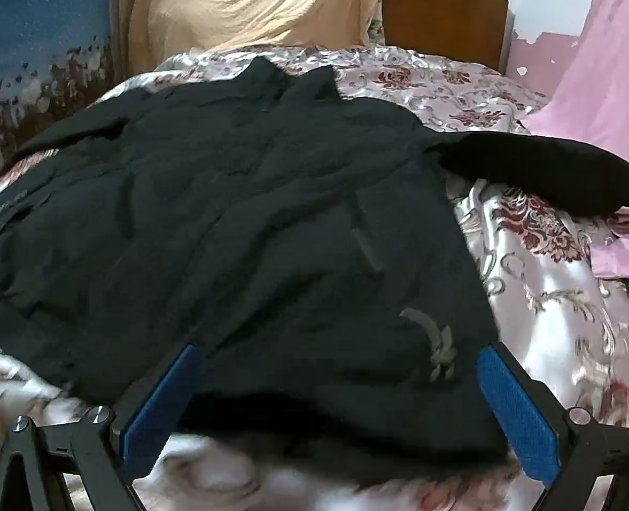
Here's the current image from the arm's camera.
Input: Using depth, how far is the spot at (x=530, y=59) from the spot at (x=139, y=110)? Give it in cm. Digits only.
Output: 170.7
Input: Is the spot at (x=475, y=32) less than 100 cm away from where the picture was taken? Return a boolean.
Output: False
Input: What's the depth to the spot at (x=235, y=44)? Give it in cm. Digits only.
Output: 106.7
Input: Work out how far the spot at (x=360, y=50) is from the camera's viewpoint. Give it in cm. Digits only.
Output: 125.2
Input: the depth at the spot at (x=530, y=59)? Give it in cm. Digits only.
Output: 115.8
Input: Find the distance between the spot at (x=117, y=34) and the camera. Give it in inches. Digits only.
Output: 41.1
